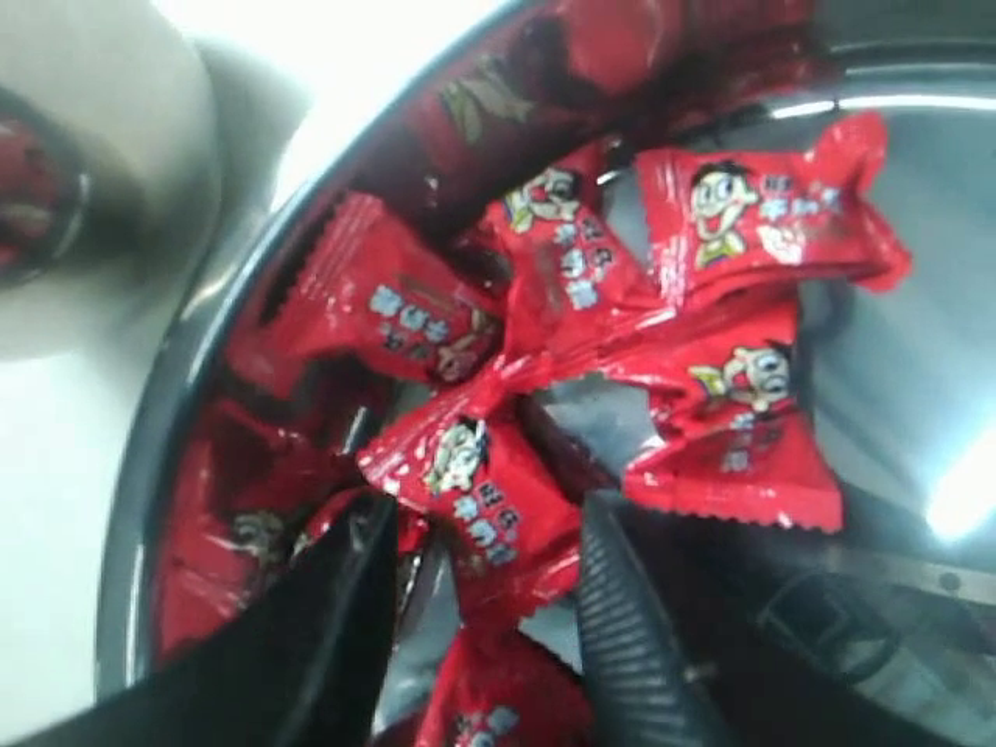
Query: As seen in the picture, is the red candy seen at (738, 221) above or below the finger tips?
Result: above
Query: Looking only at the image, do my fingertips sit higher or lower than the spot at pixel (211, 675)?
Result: higher
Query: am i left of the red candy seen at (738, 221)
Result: yes
